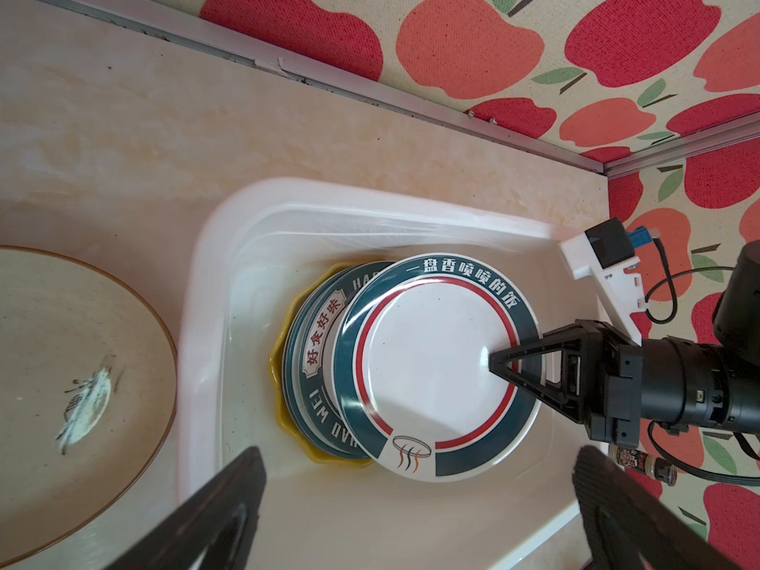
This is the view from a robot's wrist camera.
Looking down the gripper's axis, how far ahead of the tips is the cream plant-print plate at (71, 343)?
About 11.9 cm, forward only.
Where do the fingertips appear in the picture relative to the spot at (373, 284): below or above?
In the picture, the fingertips are below the spot at (373, 284).
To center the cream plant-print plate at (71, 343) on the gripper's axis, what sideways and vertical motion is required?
It's 24.8 cm left and 5.1 cm down.
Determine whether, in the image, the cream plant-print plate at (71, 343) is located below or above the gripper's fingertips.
The cream plant-print plate at (71, 343) appears above the gripper's fingertips in the image.
